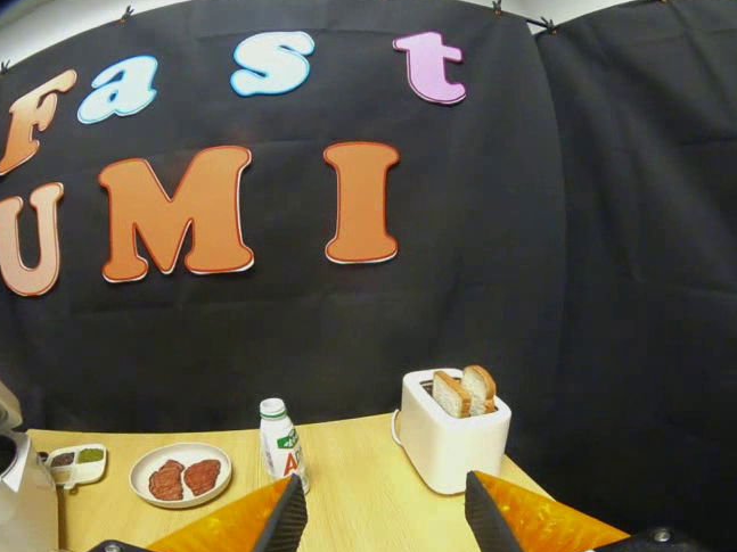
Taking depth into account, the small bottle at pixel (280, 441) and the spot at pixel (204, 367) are 0.39 meters apart.
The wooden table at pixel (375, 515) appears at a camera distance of 0.42 meters.
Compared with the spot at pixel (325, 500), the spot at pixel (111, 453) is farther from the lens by 0.09 meters.
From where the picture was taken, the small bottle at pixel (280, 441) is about 0.45 meters away.
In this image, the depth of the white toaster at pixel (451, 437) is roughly 0.43 meters.
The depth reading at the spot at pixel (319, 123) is 0.72 meters.
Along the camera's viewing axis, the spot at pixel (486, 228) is 0.83 meters out.
